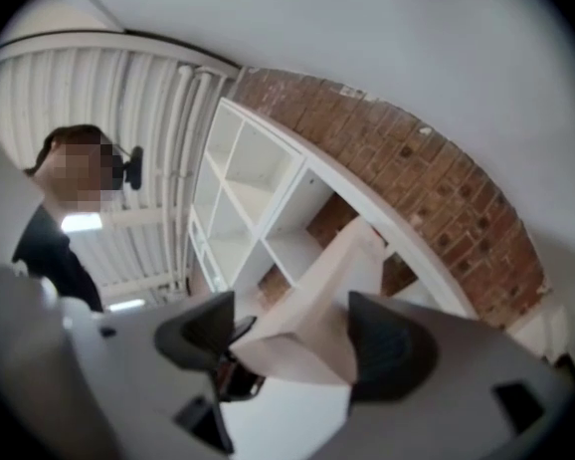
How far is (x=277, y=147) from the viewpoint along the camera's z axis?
0.603 metres

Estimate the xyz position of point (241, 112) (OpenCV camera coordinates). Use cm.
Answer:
(-16.9, -42.8, 44.4)

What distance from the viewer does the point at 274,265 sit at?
913 mm

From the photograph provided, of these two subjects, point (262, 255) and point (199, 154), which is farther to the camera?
point (199, 154)

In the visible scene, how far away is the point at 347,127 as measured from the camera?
496 mm

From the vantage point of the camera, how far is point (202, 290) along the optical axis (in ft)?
7.814

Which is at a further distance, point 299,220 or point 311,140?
point 311,140

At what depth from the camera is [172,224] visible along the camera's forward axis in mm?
1876

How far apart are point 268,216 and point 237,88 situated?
132.3 centimetres

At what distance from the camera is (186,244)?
1.996 m

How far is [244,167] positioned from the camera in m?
0.588

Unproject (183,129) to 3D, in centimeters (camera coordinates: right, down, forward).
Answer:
(-105.1, -99.9, 114.9)

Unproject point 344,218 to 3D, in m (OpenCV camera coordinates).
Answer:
(0.229, -0.045, 0.578)

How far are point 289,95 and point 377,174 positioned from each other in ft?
2.072

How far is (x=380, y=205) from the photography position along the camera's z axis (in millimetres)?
278

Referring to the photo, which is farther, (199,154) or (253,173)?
(199,154)

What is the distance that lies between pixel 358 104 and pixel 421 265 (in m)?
0.603

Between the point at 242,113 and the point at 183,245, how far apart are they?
2227 mm

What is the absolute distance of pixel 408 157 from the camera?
0.385m

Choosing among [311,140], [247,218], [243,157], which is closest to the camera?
[247,218]

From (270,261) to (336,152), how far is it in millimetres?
579

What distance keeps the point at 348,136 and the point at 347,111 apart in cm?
11.4

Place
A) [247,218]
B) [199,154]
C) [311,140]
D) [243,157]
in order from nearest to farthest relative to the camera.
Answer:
[247,218] < [243,157] < [311,140] < [199,154]
